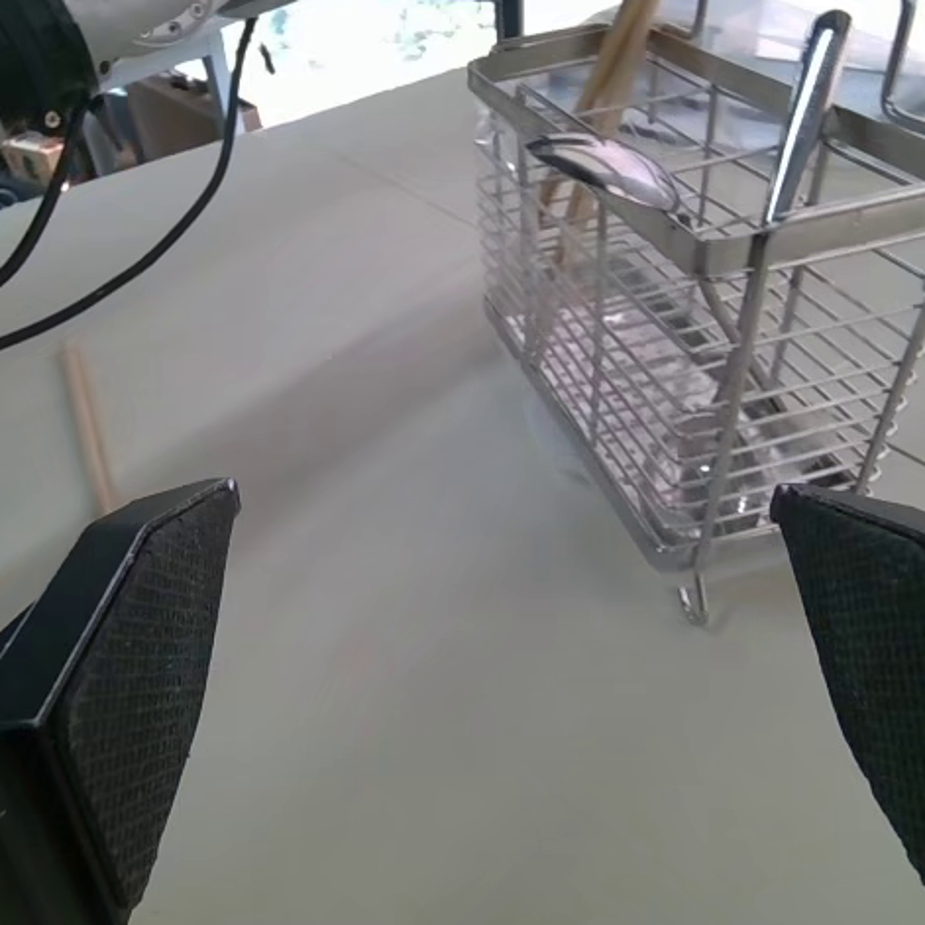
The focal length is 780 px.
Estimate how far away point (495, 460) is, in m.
0.35
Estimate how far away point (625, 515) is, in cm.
30.7
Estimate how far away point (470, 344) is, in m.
0.42
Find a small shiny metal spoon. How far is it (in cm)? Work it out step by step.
Pixel: (601, 163)
Endpoints: (533, 141), (671, 186)
Apparent size = sqrt((671 - 533)^2 + (186 - 141)^2) = 145 px
Physical size: about 4.0 cm
Distance = focal length * physical size / apparent size = 780 * 4.0 / 145 = 21.5 cm
